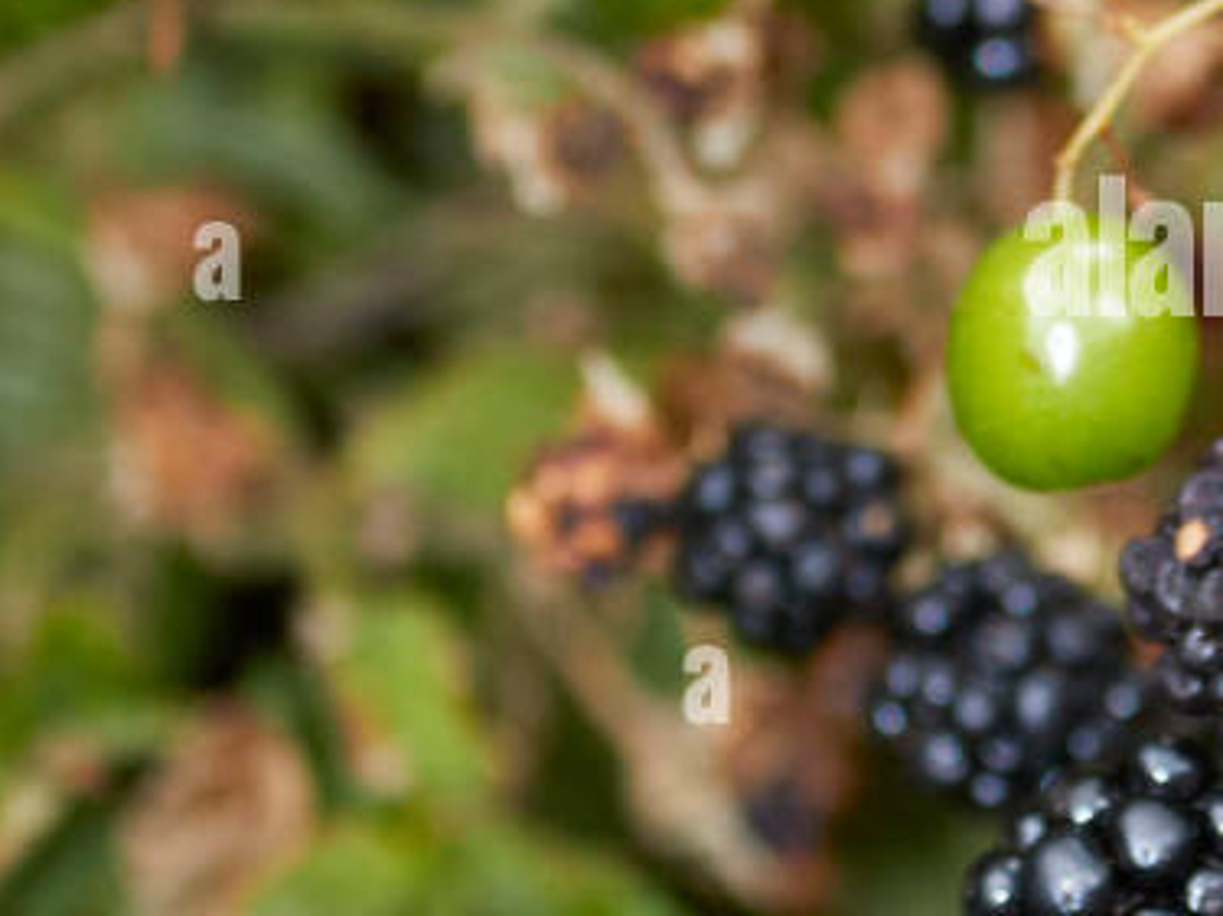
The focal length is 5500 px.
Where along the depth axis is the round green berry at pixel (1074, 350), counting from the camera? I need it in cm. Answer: Approximately 32.2 centimetres.
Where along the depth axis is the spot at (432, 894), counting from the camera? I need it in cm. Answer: Approximately 39.8 centimetres.
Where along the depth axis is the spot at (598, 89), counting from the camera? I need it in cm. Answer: Approximately 37.8 centimetres.
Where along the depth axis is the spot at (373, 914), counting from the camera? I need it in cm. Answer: Approximately 39.4 centimetres.
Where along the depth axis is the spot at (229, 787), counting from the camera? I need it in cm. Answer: Approximately 40.6 centimetres.
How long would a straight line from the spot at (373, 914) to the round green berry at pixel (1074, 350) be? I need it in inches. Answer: Approximately 3.8 inches.
